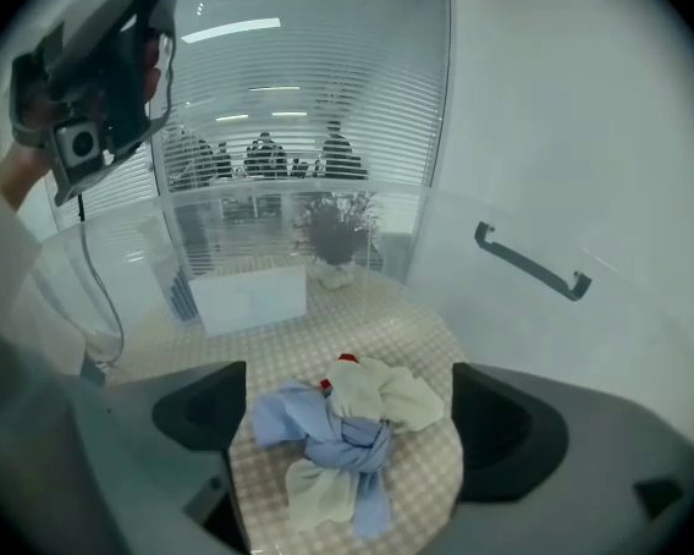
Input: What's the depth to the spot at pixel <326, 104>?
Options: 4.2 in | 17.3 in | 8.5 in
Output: 17.3 in
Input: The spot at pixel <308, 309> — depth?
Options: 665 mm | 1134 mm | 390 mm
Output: 390 mm
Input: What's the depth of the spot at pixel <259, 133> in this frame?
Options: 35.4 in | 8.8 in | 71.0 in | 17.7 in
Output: 17.7 in
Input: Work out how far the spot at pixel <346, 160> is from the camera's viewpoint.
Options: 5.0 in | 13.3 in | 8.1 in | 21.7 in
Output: 21.7 in
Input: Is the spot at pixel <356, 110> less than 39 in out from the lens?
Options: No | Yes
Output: Yes
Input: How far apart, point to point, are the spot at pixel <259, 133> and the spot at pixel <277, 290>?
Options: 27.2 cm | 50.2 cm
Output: 50.2 cm
